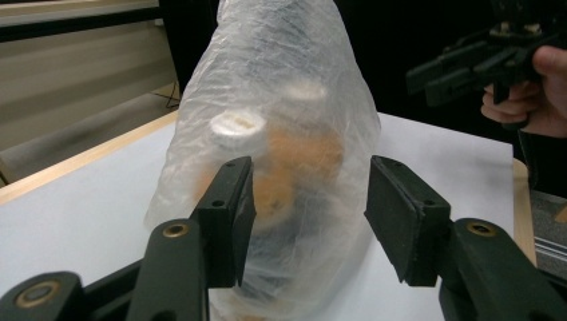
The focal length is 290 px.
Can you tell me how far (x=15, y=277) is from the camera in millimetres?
259

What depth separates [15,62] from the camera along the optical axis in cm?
117.3

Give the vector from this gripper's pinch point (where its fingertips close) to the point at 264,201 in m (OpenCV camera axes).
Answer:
(-0.021, 0.015, 0.050)

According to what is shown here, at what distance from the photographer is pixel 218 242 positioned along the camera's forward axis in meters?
0.073

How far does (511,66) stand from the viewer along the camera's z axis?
0.270m

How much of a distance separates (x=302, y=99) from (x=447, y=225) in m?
0.121

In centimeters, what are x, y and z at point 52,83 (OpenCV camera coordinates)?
(-105.4, -35.3, 131.4)

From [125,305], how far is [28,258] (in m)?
0.305

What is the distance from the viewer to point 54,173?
39.8cm

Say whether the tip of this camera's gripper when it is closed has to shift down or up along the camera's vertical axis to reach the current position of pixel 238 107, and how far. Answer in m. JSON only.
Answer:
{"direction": "up", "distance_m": 0.036}

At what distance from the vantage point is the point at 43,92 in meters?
1.291

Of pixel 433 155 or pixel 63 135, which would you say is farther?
pixel 63 135

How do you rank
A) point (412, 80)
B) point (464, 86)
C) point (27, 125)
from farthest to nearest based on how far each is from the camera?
point (27, 125), point (412, 80), point (464, 86)

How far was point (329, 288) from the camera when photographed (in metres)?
0.257

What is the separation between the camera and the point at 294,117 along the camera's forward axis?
6.87 inches

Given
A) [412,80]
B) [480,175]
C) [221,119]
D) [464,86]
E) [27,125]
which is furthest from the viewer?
[27,125]

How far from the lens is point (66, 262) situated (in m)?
0.272

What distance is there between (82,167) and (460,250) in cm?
45.4

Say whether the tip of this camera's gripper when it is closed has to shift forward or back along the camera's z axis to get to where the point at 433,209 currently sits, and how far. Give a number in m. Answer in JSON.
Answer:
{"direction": "back", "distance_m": 0.043}

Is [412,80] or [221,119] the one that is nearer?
[221,119]

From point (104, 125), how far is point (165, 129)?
1740 millimetres

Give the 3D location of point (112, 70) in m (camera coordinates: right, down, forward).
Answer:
(-0.907, -0.481, 1.532)

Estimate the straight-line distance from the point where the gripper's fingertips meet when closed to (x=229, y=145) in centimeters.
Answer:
4.8

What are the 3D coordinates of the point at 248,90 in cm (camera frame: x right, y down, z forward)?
(-2.0, -3.9, 16.1)

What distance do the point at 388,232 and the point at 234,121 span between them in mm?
93

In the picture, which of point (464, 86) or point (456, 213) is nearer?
point (464, 86)

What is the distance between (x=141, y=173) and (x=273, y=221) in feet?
0.929
